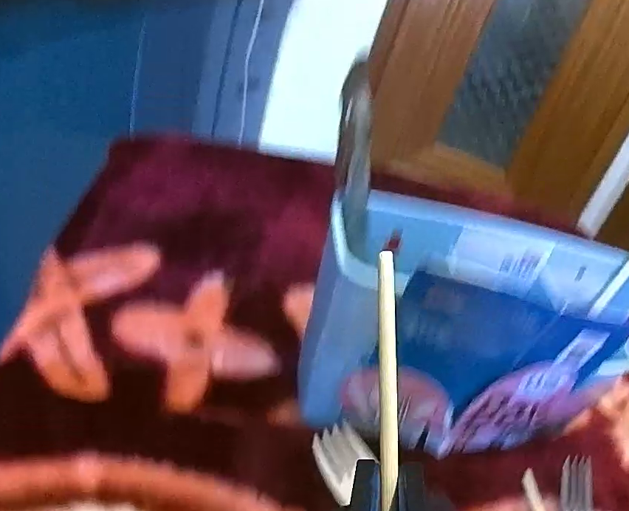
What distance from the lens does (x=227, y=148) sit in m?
0.474

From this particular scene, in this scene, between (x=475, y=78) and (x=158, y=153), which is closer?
(x=158, y=153)

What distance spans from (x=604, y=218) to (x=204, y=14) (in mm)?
1313

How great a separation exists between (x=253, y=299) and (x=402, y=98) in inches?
50.42

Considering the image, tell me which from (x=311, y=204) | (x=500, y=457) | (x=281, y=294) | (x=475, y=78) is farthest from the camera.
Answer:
(x=475, y=78)

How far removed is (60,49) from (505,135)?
4.238 feet

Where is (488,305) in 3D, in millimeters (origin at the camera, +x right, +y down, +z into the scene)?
(67, 18, 167)

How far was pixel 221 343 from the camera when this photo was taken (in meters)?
0.268

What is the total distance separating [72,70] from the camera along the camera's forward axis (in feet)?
1.973

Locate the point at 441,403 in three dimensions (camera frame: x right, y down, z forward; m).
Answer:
(0.058, 0.068, 0.196)

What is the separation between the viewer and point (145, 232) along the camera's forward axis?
1.093 feet

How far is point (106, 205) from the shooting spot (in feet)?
1.160

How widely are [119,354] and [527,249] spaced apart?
24.4 centimetres

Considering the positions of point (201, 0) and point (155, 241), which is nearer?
point (155, 241)

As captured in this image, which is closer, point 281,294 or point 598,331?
point 598,331

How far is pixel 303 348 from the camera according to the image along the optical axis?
254 mm

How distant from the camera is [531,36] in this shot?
3.893 ft

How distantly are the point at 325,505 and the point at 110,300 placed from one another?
0.599 ft

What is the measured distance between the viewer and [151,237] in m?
0.331

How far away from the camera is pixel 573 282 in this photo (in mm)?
247

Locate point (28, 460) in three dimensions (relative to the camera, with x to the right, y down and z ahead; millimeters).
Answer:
(-149, 90, 179)

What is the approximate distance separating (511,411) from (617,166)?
4.801 feet

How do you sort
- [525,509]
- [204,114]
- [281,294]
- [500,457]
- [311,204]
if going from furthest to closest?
1. [204,114]
2. [311,204]
3. [281,294]
4. [500,457]
5. [525,509]
